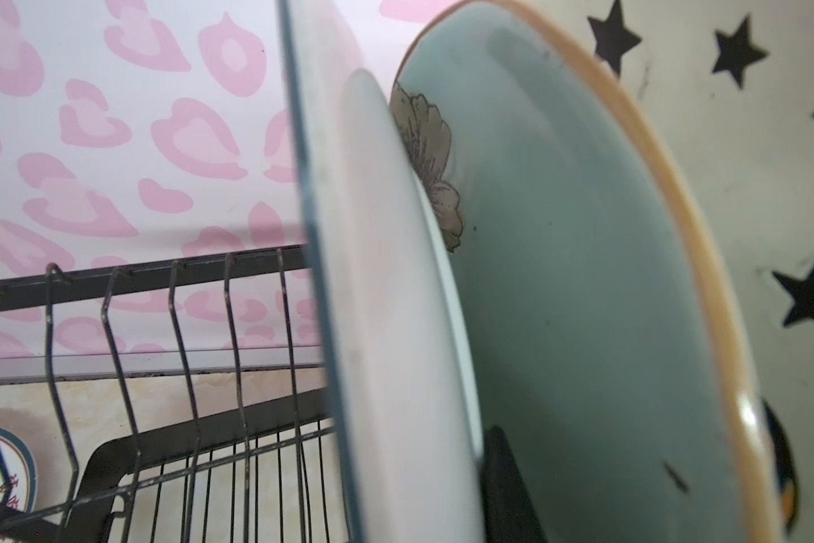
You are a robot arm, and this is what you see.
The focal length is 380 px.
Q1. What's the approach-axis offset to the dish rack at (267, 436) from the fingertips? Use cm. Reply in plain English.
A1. Close to 17.6 cm.

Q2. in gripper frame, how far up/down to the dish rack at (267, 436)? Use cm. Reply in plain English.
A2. Go 22.8 cm down.

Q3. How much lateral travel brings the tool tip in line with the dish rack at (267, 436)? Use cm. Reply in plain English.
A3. Approximately 17.5 cm left.

